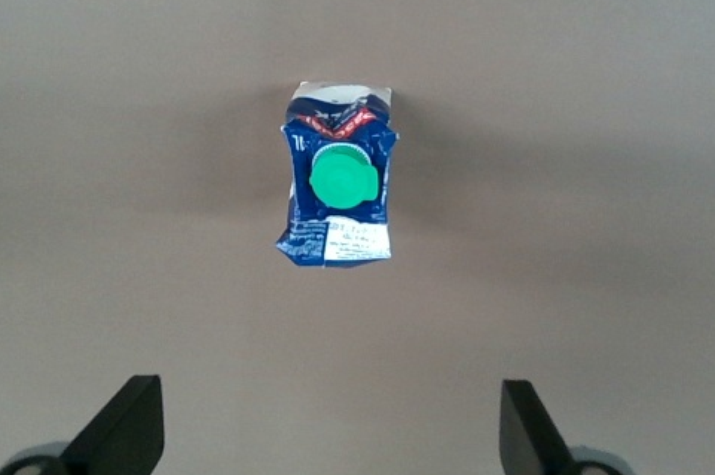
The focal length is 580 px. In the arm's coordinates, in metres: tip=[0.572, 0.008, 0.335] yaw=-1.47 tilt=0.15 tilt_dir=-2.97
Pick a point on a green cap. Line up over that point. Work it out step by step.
Green cap: pixel (344, 178)
Spot straight below the gripper: (349, 227)
Offset right in the picture ~ -0.002 m
Offset up in the picture ~ 0.027 m
Picture right, in the arm's axes = (cos(yaw), sin(yaw)) = (cos(-1.47), sin(-1.47)) = (0.101, -0.995)
Picture up, in the arm's axes = (-sin(yaw), cos(yaw)) = (0.995, 0.101)
Move = offset right * picture right + offset up * picture up = -0.002 * (0.101, -0.995) + 0.027 * (0.995, 0.101) = (0.027, 0.005) m
Goal = tip + move = (0.572, 0.008) + (0.027, 0.005) = (0.599, 0.013) m
Distance to move = sqrt(0.027**2 + 0.005**2) = 0.027 m
Lined up before the move (within 0.02 m)? 0.027 >= 0.02, so no
